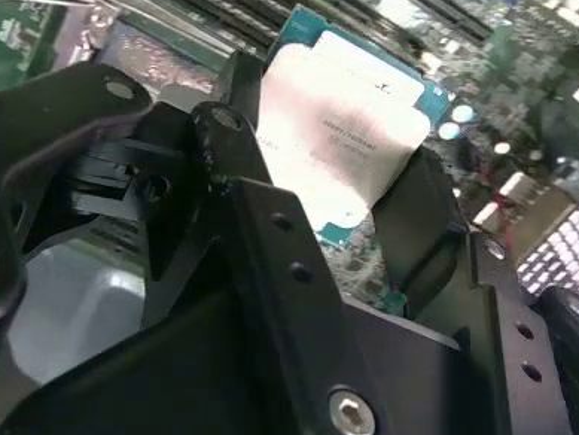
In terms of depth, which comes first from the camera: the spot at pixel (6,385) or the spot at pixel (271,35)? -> The spot at pixel (6,385).
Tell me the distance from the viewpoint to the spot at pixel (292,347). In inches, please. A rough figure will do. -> Approx. 3 in.
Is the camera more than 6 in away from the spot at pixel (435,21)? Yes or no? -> Yes.
